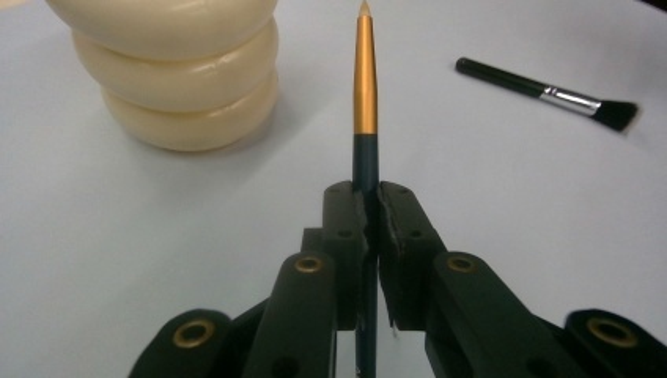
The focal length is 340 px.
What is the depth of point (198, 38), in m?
0.143
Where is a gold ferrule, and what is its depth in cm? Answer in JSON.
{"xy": [364, 106], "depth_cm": 9.0}
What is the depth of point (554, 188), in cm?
23.6
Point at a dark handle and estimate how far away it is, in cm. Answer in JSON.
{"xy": [474, 68], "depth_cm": 28.3}
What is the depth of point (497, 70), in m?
0.284
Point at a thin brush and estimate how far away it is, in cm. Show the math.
Position in the image: (614, 114)
Edge pixels: (463, 73), (632, 119)
Size in the image = sqrt((632 - 463)**2 + (119 - 73)**2) = 175 px
Real size ~ 13.6 cm
Distance = focal length * real size / size in the image = 340 * 13.6 / 175 = 26.4 cm
